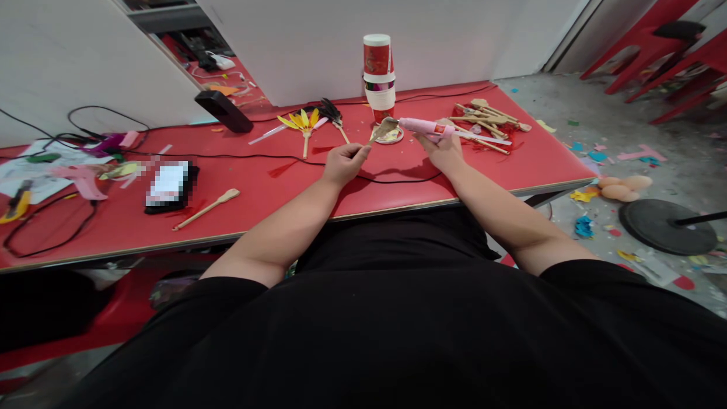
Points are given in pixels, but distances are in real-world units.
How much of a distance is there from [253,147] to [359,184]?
0.364 m

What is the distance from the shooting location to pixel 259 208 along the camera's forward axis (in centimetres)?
49.4

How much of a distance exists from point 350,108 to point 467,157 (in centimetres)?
44.1

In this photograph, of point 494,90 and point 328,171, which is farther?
point 494,90

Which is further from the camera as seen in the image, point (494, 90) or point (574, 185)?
point (494, 90)

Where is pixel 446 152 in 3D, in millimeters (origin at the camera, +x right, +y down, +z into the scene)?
(164, -136, 352)

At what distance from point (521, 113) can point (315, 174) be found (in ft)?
2.109

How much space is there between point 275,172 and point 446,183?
0.435m

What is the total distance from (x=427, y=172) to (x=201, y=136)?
2.321 ft

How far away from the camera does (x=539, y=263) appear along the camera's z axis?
0.830 feet

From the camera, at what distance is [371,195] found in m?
0.614

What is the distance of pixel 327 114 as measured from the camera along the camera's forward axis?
2.027 ft

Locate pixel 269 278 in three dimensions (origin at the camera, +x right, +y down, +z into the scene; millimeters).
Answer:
(-137, 146, 312)

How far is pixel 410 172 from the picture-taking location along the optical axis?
45.3cm

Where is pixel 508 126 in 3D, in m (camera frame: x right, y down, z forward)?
(0.403, -0.289, 0.471)

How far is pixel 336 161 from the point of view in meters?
0.400

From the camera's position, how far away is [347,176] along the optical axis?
41.1 cm

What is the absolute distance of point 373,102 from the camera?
0.482 meters

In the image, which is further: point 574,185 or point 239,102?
point 239,102

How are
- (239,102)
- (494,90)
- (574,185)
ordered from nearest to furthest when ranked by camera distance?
(574,185), (494,90), (239,102)

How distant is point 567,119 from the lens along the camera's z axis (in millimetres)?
1350

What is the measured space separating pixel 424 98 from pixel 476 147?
325 millimetres

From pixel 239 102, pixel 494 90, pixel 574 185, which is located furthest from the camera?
pixel 239 102
